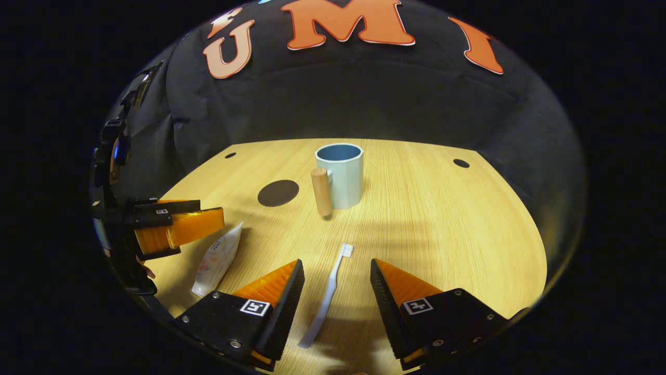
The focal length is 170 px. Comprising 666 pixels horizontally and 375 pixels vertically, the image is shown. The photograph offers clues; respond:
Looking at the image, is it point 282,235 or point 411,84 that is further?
point 411,84

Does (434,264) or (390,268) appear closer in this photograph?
(390,268)

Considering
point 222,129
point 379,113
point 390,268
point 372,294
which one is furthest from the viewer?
point 222,129

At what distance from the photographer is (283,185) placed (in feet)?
1.178

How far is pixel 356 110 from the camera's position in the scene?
465 millimetres

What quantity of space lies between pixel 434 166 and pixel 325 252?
13.90 inches

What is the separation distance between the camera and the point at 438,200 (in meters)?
0.271

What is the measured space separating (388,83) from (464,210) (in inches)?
16.76

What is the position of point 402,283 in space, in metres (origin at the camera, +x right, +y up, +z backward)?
(0.050, -0.062, -0.099)

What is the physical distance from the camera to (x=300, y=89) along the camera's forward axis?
1.428 feet

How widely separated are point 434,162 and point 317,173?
0.347 meters

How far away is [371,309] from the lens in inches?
5.96

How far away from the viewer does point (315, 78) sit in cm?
39.2

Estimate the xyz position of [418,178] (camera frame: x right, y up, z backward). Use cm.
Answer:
(18.8, 6.1, -33.0)

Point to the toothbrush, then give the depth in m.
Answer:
(327, 297), 0.167 m

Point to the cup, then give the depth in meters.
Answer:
(341, 174), 0.237 meters

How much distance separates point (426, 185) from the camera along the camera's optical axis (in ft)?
1.017

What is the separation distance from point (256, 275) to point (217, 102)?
725 millimetres

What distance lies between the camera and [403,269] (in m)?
0.183
